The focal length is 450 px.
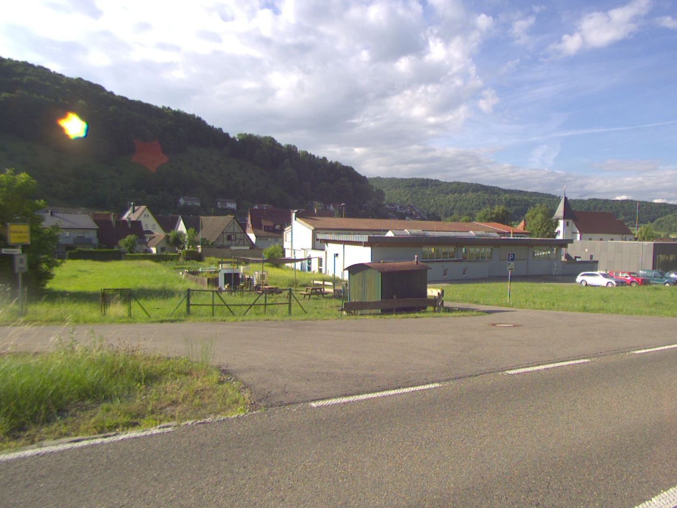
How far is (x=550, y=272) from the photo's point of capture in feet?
191

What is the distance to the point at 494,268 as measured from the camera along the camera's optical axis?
56952mm

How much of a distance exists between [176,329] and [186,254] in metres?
70.4

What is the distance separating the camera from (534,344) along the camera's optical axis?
7.76 metres

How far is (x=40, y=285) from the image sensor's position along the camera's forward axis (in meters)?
30.7

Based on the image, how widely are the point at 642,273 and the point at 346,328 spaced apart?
168ft

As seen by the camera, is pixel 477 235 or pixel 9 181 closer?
pixel 9 181

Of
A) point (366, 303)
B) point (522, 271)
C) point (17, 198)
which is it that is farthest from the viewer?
point (522, 271)

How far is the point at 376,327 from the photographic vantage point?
34.8 feet

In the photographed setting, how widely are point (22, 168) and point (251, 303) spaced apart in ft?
78.9

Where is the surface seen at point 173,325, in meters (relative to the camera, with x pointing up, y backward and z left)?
(-1.78, -11.75, 4.29)

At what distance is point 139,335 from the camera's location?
9.84 metres

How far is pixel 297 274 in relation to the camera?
42.8m

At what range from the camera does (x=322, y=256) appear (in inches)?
2380

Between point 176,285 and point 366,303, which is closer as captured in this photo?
point 366,303

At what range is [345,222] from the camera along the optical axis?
68892 millimetres

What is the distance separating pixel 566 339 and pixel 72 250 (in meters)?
73.6

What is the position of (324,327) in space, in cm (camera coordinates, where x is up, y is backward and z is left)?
(-170, -1071, 33)

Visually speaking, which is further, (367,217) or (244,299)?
(367,217)

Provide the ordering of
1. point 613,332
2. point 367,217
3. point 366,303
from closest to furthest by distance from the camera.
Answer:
point 613,332 < point 366,303 < point 367,217

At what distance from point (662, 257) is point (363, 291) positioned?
71.6 m

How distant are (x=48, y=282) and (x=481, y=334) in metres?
36.8

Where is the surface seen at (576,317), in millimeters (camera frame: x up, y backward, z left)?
(-1746, -12571, -6826)
